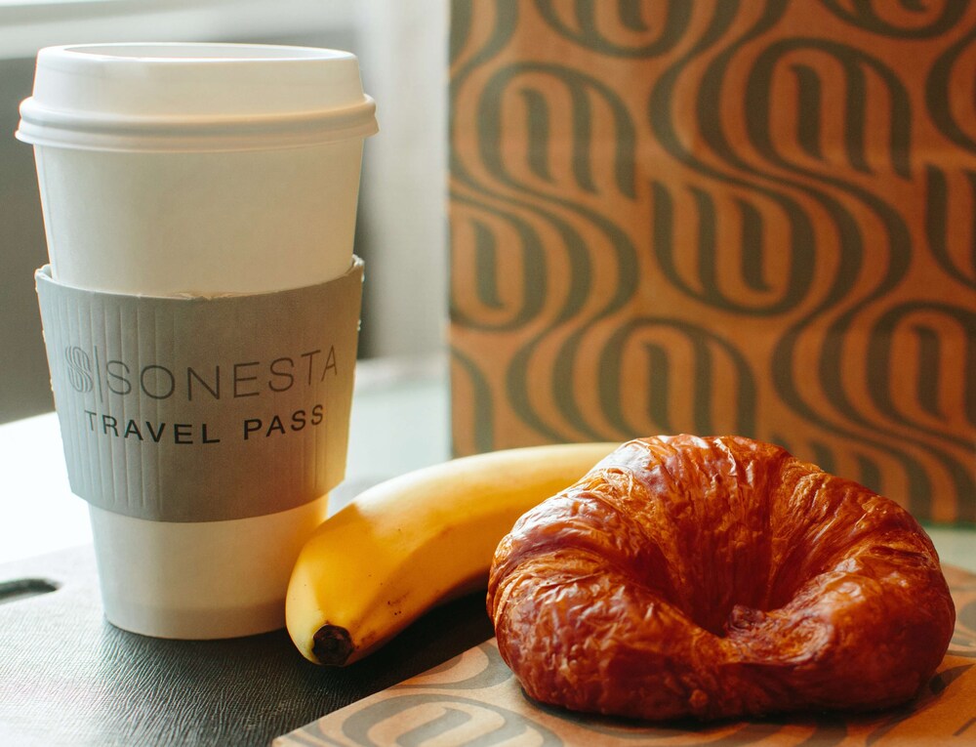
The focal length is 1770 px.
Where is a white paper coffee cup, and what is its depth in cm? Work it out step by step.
Position in the image: (193, 234)
Opposite edges: (183, 635), (198, 44)
Size in the image = sqrt((198 - 183)^2 + (635 - 44)^2) = 591 px
Actual size ≈ 14.9 cm
Distance from the camera = focal length * actual size / size in the image = 1770 * 14.9 / 591 = 44.6 cm
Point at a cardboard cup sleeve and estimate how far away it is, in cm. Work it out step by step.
Position in the image: (202, 395)
Opposite edges: (56, 398), (351, 393)
Size in the image = sqrt((351 - 56)^2 + (398 - 393)^2) = 295 px
Actual size ≈ 7.7 cm
Distance from the camera = focal length * actual size / size in the image = 1770 * 7.7 / 295 = 46.2 cm
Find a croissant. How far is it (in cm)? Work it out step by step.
Position in the image: (717, 588)
Opposite edges: (491, 580), (948, 596)
Size in the image = sqrt((948 - 491)^2 + (596 - 580)^2) = 457 px
Actual size ≈ 11.0 cm
Distance from the camera = focal length * actual size / size in the image = 1770 * 11.0 / 457 = 42.6 cm
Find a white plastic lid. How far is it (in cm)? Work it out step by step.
Position in the image: (195, 99)
Opposite edges: (22, 104), (371, 99)
Size in the image = sqrt((371 - 22)^2 + (104 - 99)^2) = 349 px
Actual size ≈ 8.6 cm
Distance from the camera = focal length * actual size / size in the image = 1770 * 8.6 / 349 = 43.6 cm
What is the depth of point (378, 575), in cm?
46.5
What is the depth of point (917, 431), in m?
0.62
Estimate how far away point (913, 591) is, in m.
0.42
